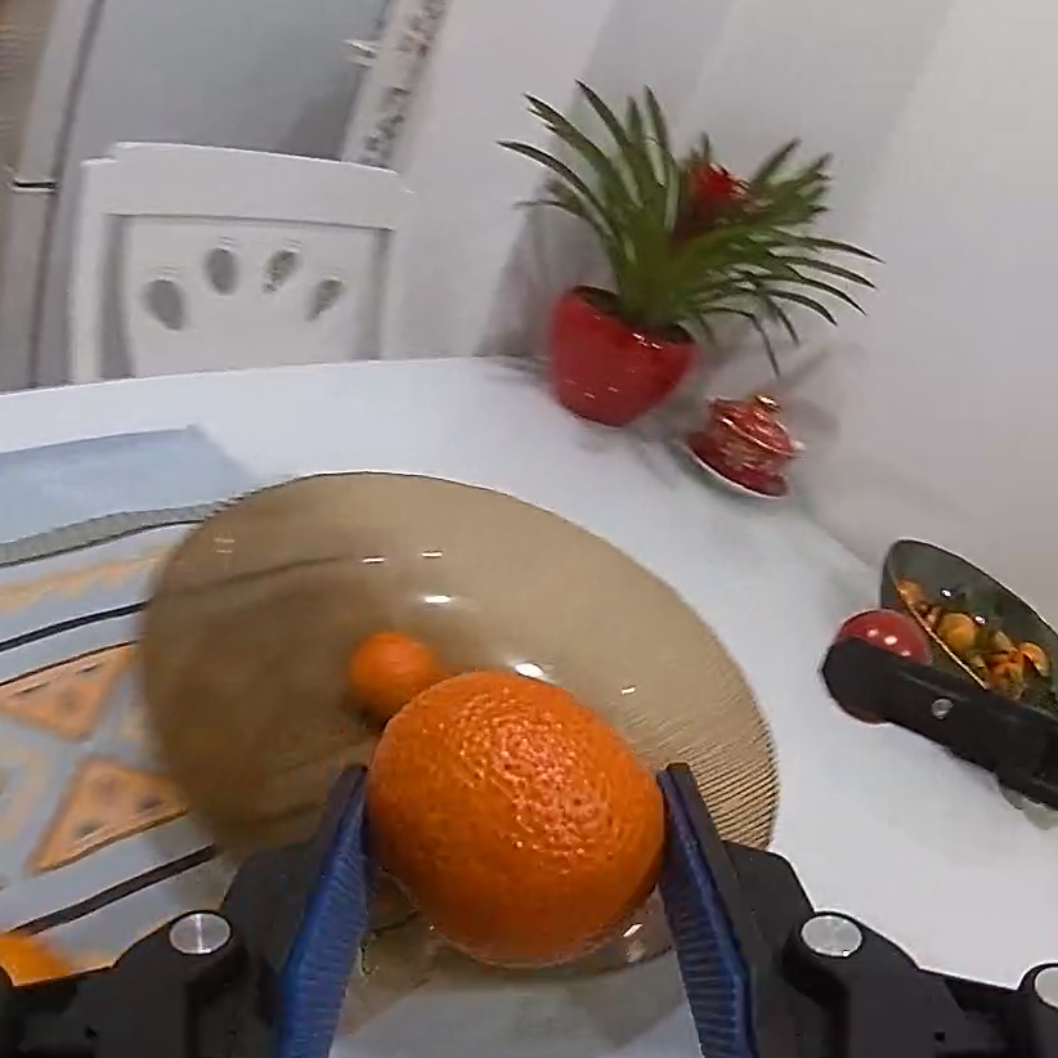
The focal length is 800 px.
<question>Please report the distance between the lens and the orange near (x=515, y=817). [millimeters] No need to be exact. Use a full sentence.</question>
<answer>The orange near (x=515, y=817) sits 96 mm from the camera.</answer>
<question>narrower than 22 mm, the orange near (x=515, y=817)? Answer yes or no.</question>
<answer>no</answer>
